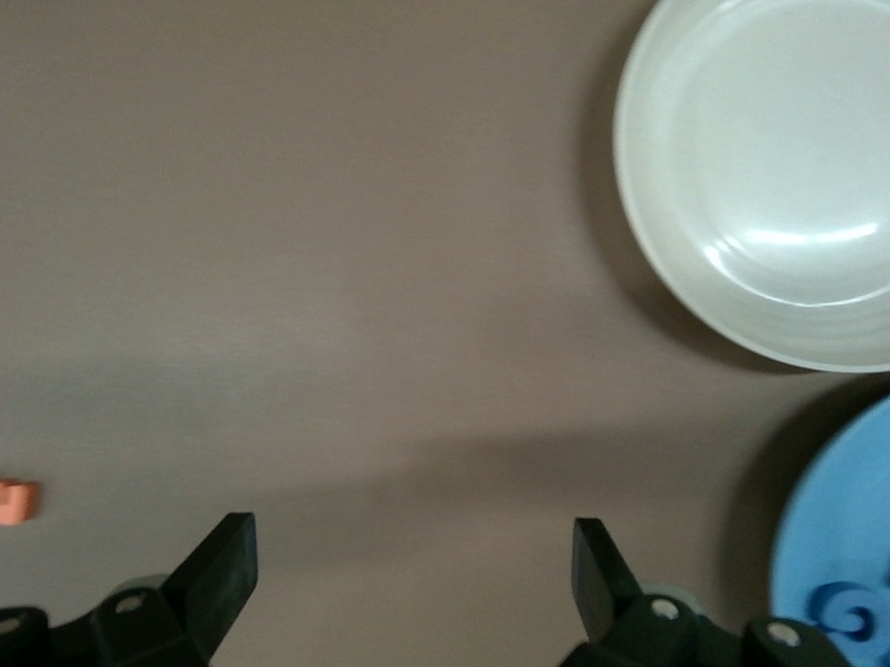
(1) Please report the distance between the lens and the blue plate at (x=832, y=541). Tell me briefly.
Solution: 24 cm from the camera.
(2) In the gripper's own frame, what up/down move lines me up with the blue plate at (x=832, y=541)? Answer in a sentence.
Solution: Shift 4 cm down.
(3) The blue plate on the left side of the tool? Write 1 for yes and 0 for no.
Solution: 0
